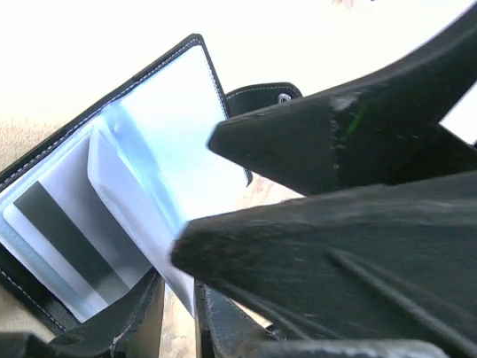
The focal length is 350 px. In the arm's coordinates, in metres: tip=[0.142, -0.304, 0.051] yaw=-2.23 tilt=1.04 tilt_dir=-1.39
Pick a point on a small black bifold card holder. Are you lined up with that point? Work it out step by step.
Small black bifold card holder: at (67, 221)
Where the gripper would land, going straight down: (137, 262)
Gap right in the image: about -0.033 m
Gap up in the image: about 0.023 m
Image right, in the arm's axes = (cos(yaw), sin(yaw)) = (cos(-2.23), sin(-2.23)) = (-0.612, -0.790)
Image up, in the arm's axes = (-sin(yaw), cos(yaw)) = (0.790, -0.612)
Move = gap right * image right + gap up * image up = -0.033 * (-0.612, -0.790) + 0.023 * (0.790, -0.612) = (0.038, 0.012) m
New position = tip + move = (0.142, -0.304) + (0.038, 0.012) = (0.180, -0.292) m
Distance to move = sqrt(0.038^2 + 0.012^2) = 0.040 m
Lined up (within 0.02 m)? 0.040 >= 0.02, so no
